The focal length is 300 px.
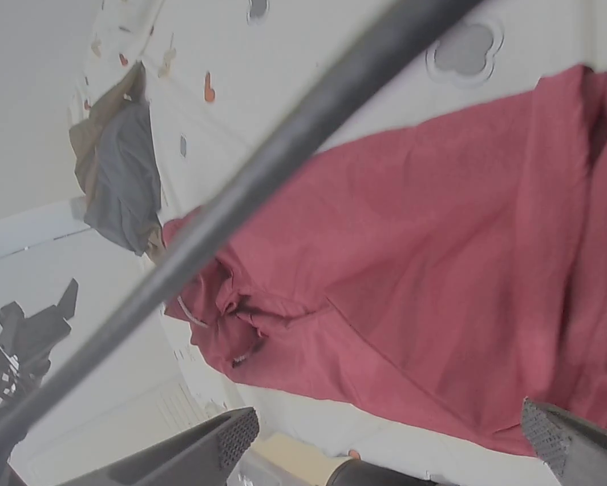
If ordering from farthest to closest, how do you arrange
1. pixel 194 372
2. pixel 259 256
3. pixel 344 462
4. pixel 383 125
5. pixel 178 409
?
pixel 178 409
pixel 194 372
pixel 344 462
pixel 259 256
pixel 383 125

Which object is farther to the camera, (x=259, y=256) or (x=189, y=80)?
(x=189, y=80)

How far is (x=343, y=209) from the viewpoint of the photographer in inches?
8.43

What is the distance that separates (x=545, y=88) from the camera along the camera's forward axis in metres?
0.089

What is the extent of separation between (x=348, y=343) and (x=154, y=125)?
603mm

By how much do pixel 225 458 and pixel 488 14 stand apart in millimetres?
221

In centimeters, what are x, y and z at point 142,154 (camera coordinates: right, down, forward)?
(-34.4, -18.4, 61.0)

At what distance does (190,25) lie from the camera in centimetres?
40.0

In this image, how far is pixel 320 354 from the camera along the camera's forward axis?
268mm

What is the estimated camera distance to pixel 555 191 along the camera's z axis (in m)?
0.092

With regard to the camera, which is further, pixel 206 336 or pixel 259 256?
pixel 206 336

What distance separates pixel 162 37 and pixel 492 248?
675 mm

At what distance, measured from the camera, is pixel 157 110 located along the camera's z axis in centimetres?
56.8

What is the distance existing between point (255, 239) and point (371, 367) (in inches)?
7.10

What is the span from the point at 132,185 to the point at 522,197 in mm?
702

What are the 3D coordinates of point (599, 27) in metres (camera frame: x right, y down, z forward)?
(0.123, -0.106, 0.073)

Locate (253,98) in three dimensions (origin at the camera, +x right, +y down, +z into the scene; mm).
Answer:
(-56, -146, 298)

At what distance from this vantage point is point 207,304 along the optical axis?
0.405 meters

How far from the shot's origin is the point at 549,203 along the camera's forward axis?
94 mm

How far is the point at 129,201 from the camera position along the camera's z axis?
0.637 m

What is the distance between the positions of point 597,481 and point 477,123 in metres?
0.149

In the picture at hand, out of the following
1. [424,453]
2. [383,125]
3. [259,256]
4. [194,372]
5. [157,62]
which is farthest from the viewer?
[194,372]
